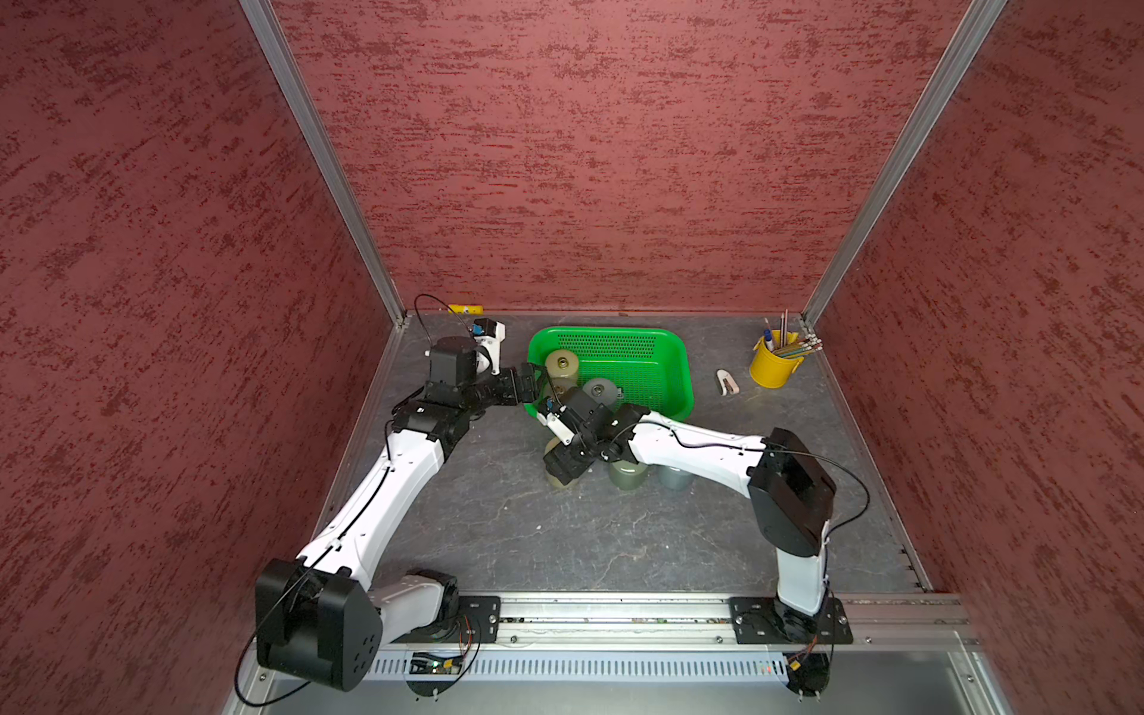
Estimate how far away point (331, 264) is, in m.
0.95
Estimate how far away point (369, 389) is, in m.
1.12
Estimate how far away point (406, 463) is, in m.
0.51
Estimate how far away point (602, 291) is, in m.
1.21
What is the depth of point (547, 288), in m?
1.20
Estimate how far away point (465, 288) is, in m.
1.20
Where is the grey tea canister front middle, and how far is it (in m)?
(608, 391), 0.953 m
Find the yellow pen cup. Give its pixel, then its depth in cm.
(772, 367), 102.6 cm
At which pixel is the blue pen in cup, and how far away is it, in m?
(768, 336), 1.032 m
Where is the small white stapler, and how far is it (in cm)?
(723, 376), 107.3 cm
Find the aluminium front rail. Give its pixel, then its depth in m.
(618, 624), 0.768 m
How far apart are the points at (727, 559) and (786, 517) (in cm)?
41.7
